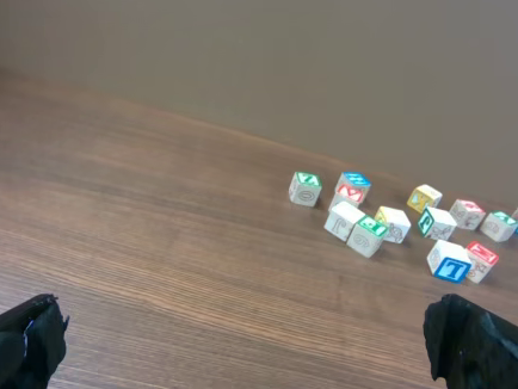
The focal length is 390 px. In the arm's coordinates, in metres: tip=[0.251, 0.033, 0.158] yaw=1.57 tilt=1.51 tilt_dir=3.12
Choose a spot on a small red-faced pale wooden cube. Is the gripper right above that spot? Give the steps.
Small red-faced pale wooden cube: pixel (482, 258)
Spot straight below the gripper: below the image
Offset right in the image: about 0.295 m
Offset up in the image: about 0.251 m
Image right, in the arm's axes = (cos(yaw), sin(yaw)) = (cos(1.57), sin(1.57)) = (0.001, 1.000)
Image up, in the arm's axes = (-sin(yaw), cos(yaw)) = (-1.000, 0.001)
Move = offset right * image right + offset up * image up = 0.295 * (0.001, 1.000) + 0.251 * (-1.000, 0.001) = (-0.251, 0.295) m
Goal = tip + move = (0.251, 0.033) + (-0.251, 0.295) = (0.000, 0.328) m
Distance to move = sqrt((-0.251)^2 + 0.295^2) = 0.387 m
Lined up (within 0.02 m)? 0.387 >= 0.02, so no
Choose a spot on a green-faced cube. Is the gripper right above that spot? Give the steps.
Green-faced cube: pixel (368, 234)
Spot straight below the gripper: below the image
Offset right in the image: about 0.166 m
Offset up in the image: about 0.259 m
Image right, in the arm's axes = (cos(yaw), sin(yaw)) = (cos(1.57), sin(1.57)) = (0.001, 1.000)
Image up, in the arm's axes = (-sin(yaw), cos(yaw)) = (-1.000, 0.001)
Move = offset right * image right + offset up * image up = 0.166 * (0.001, 1.000) + 0.259 * (-1.000, 0.001) = (-0.259, 0.166) m
Goal = tip + move = (0.251, 0.033) + (-0.259, 0.166) = (-0.008, 0.199) m
Distance to move = sqrt((-0.259)^2 + 0.166^2) = 0.308 m
Lined up (within 0.02 m)? 0.308 >= 0.02, so no
